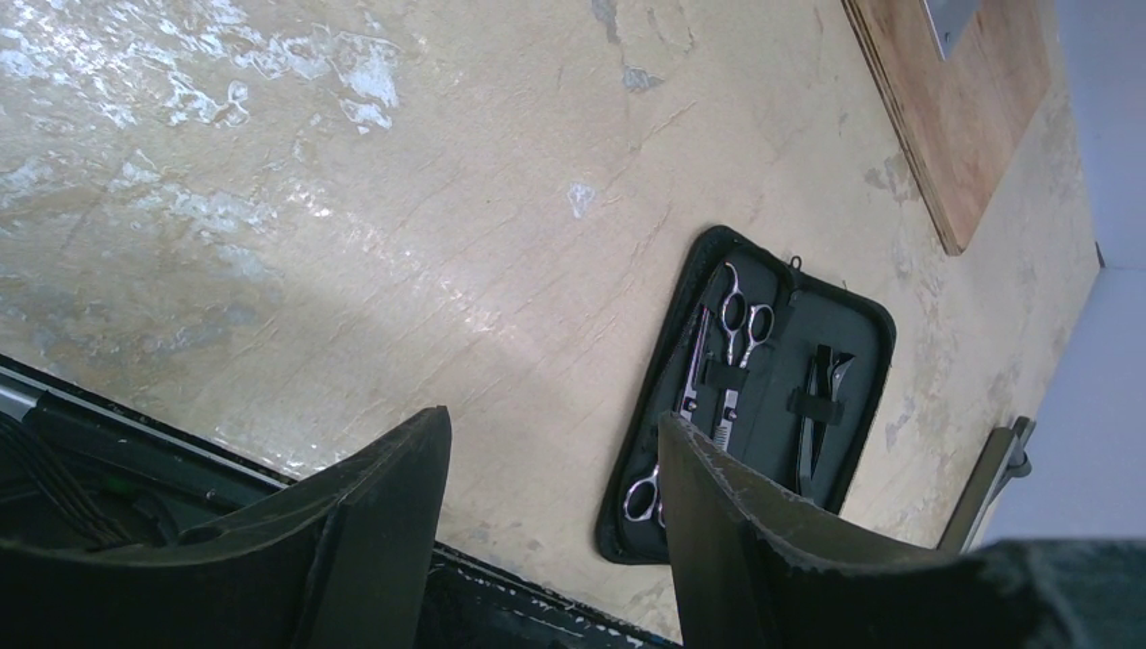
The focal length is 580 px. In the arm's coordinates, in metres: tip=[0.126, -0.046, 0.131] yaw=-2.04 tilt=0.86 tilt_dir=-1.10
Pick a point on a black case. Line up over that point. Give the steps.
Black case: at (825, 317)
Where the gripper would land: (394, 340)
Error right in the image ≈ 0.297 m
Error up in the image ≈ -0.013 m (measured in the arm's xy plane; from this camera angle, the point appears above the landing spot)
Image right, in the arm's axes = (cos(yaw), sin(yaw)) = (cos(-2.04), sin(-2.04)) = (-0.452, -0.892)
Image up, in the arm's axes = (-sin(yaw), cos(yaw)) = (0.892, -0.452)
Move = error right * image right + error up * image up = 0.297 * (-0.452, -0.892) + (-0.013) * (0.892, -0.452) = (-0.146, -0.259) m
New position = tip + move = (0.126, -0.046) + (-0.146, -0.259) = (-0.020, -0.305) m
Length of the move = sqrt((-0.146)^2 + (-0.259)^2) = 0.297 m
Lined up before the move (within 0.02 m)? 0.297 >= 0.02, so no
